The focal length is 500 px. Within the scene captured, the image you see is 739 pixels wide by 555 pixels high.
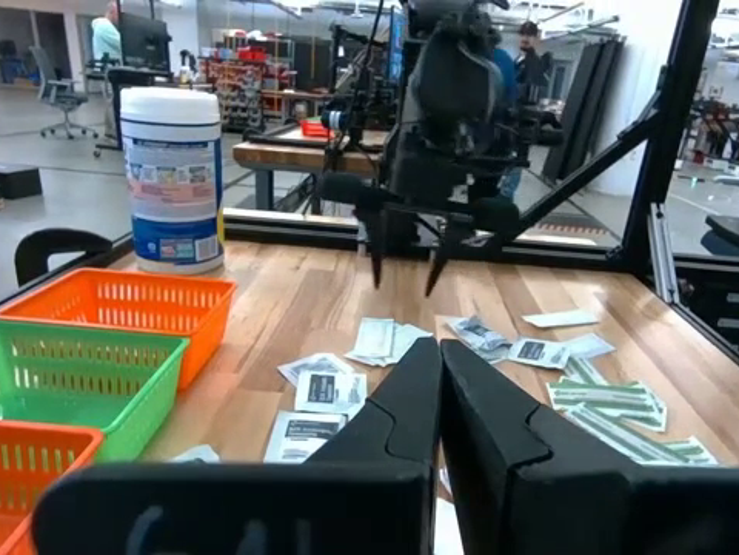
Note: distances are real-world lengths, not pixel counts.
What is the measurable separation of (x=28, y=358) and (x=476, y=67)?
15.84 inches

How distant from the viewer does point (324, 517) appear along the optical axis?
0.113ft

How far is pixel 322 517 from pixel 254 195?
40.90 inches

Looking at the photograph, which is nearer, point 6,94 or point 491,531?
point 491,531

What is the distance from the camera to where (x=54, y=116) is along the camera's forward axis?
4.93m

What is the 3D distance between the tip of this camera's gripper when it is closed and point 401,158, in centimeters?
32.3

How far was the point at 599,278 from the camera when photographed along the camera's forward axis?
2.305 feet

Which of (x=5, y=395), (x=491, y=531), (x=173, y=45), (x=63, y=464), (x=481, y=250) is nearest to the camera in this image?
(x=491, y=531)

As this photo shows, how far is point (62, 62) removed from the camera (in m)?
4.68

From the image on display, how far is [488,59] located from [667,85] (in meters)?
0.40

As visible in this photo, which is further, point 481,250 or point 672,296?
point 481,250

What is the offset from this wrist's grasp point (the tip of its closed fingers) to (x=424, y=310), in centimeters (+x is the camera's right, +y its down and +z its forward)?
(4.7, 1.8, 46.4)

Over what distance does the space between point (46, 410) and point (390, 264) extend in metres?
0.45

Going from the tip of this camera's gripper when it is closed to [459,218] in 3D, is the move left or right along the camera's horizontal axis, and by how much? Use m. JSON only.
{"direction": "right", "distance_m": 0.064}

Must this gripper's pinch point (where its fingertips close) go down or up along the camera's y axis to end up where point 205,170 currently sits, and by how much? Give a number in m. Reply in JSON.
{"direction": "up", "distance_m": 0.134}

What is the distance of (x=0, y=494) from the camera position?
281mm

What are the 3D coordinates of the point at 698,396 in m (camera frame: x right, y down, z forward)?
(0.297, 0.108, 0.428)

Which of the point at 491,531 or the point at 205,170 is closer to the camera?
the point at 491,531

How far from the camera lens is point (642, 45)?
2.94m

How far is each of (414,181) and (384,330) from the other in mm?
176

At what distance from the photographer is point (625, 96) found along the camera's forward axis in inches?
120.54

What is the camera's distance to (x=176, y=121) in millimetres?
503

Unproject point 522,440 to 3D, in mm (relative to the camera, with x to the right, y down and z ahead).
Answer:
(20, 21, 63)

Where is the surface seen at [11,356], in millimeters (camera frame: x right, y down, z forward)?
(-266, 59, 384)

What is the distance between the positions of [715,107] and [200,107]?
4.42 meters

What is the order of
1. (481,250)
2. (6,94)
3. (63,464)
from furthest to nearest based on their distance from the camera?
1. (6,94)
2. (481,250)
3. (63,464)

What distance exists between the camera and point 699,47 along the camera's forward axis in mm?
613
